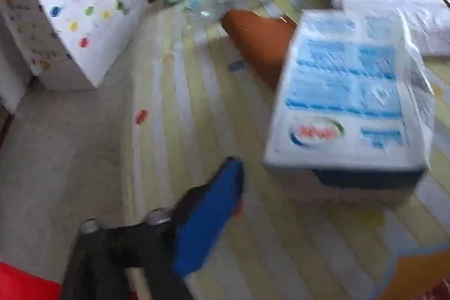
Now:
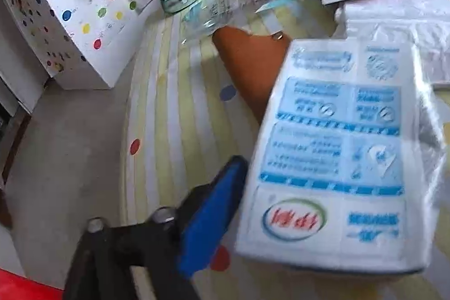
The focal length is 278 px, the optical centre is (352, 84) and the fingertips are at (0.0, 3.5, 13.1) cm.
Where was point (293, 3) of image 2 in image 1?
out of view
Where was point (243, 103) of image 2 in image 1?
[252, 71]
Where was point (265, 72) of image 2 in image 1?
[274, 43]
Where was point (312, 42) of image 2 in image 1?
[320, 12]
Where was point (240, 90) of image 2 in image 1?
[250, 61]
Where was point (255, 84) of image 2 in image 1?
[266, 53]
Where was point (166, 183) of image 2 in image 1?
[176, 145]
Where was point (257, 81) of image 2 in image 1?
[267, 50]
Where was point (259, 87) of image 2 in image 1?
[269, 55]
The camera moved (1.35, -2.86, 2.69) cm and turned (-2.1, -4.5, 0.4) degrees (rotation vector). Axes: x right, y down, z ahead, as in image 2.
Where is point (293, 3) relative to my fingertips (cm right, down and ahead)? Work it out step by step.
Match in image 1: out of view, so can't triangulate
Depth by eye ≈ 25.9 cm
Right of the camera ≈ -5.8 cm
Down from the camera ≈ -7.9 cm
From the fingertips = (right, down, depth) - fingertips = (-5.8, -7.9, 25.9) - (0.0, 3.5, 13.1) = (-5.8, -11.4, 12.8) cm
Between the fingers? no
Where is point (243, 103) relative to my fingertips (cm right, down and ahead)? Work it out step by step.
Match in image 1: (252, 71)
Lens distortion: small
Corrected for the turn = (252, 71) rotated by (2.1, 4.5, -0.4) degrees = (276, 62)
Parallax in y = 62 - 103 = -41 px
Pixels from centre = 62 - 84 = -22 px
Depth = (focal length × move down - pixels from centre × move ahead) / parallax = (278 × (-2.86) - (-22) × 2.69) / (-41) = (-795.08 - (-59.18)) / (-41) = -735.9 / (-41) = 17.9 cm
Right of the camera ≈ -7.5 cm
Down from the camera ≈ 1.2 cm
From the fingertips = (right, down, depth) - fingertips = (-7.5, 1.2, 17.9) - (0.0, 3.5, 13.1) = (-7.5, -2.3, 4.8) cm
Between the fingers? no
